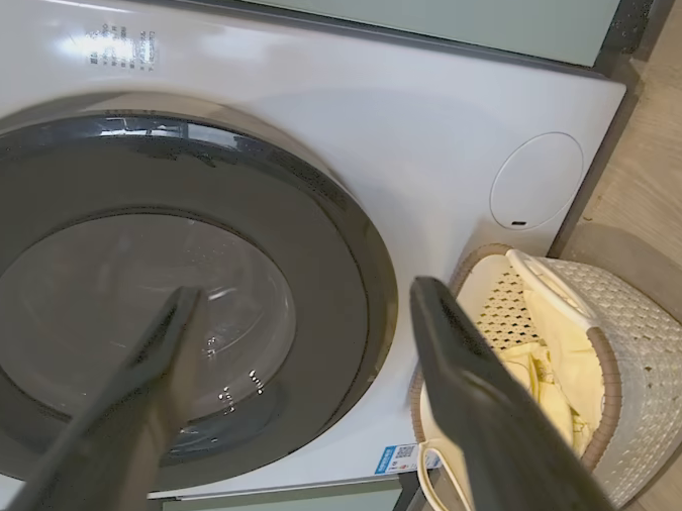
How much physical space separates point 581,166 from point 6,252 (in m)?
0.57

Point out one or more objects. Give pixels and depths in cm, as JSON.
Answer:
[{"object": "door", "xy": [120, 294], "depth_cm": 48.0}]

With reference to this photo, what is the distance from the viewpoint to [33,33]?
1.072ft

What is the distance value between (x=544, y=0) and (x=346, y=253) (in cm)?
28.2

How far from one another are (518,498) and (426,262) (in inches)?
19.44

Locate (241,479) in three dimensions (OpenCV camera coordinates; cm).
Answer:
(-13.4, 30.1, 67.1)

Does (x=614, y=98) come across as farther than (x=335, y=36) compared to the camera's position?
Yes

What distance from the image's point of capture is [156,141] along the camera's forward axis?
347 mm

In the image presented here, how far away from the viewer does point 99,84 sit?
1.175 feet

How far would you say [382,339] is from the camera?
52.2 cm

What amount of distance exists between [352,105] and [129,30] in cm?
18.7

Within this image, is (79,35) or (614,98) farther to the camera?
(614,98)

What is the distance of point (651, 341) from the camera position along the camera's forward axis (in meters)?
0.42

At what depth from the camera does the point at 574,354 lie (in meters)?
0.48

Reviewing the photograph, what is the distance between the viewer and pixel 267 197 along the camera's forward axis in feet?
1.30

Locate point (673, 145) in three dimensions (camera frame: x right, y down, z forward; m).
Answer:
(0.323, -0.107, 0.491)

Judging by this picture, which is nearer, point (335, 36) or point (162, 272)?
point (335, 36)

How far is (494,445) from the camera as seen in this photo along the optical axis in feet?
0.24
